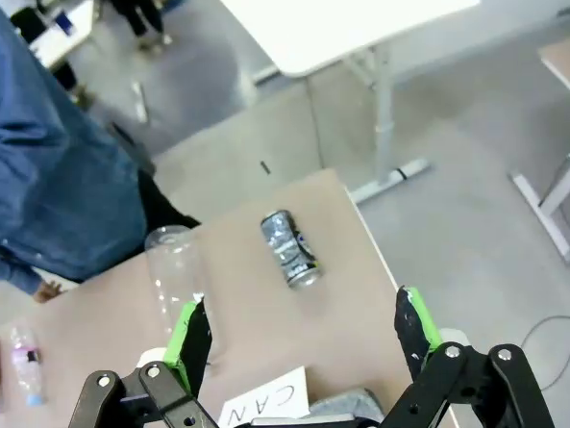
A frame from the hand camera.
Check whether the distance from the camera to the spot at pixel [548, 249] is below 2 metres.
Yes.
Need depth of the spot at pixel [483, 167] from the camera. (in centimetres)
142.3 centimetres.
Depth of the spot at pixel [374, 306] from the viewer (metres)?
0.472 metres.
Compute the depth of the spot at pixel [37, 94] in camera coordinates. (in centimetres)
39.2 centimetres.
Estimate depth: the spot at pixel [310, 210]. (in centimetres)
55.7 centimetres.
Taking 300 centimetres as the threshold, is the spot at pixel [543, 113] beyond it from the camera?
No.
